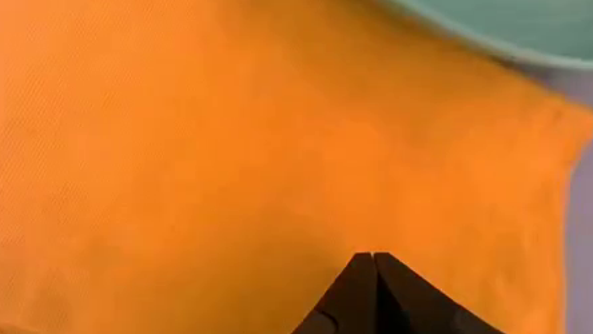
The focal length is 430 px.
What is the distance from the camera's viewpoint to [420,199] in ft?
0.434

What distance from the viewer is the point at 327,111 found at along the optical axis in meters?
0.125

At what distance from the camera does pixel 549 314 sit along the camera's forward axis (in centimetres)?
14.5

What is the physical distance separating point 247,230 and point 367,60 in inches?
2.33

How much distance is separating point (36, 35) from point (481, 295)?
0.143 m

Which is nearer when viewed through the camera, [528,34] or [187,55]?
[187,55]

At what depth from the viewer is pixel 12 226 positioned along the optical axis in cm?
10.0

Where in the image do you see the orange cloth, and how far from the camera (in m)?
[205,159], 0.113 m

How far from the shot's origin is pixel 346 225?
0.408 feet

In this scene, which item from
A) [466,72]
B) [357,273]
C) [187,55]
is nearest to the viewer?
[357,273]

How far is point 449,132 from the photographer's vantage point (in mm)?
135

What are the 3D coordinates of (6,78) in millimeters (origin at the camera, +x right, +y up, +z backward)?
(-64, 19, -101)

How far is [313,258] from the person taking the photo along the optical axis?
121mm

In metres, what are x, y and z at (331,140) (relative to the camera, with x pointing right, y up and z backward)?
(0.010, 0.007, -0.124)

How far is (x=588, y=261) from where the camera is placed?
156mm

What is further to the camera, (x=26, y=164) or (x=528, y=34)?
(x=528, y=34)

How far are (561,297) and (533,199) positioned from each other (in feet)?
0.129
